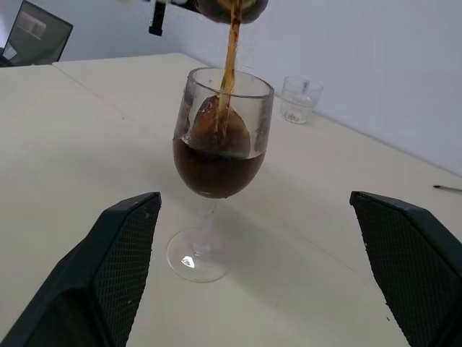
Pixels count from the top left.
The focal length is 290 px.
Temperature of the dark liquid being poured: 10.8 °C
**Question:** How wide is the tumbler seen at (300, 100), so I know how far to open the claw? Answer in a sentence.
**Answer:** The tumbler seen at (300, 100) measures 0.072 m across.

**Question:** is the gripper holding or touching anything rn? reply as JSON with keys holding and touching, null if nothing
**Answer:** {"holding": null, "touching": null}

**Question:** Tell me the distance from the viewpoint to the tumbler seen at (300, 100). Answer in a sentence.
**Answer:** The distance from the camera to the tumbler seen at (300, 100) is 0.582 m.

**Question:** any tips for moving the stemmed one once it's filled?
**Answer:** Wait for the pour to stop, then grip it gently and keep it upright and slow so it doesn't spill.

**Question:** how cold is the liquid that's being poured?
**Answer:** It's at 10.8 °C.

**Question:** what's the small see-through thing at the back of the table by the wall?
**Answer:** a small clear drinking glass

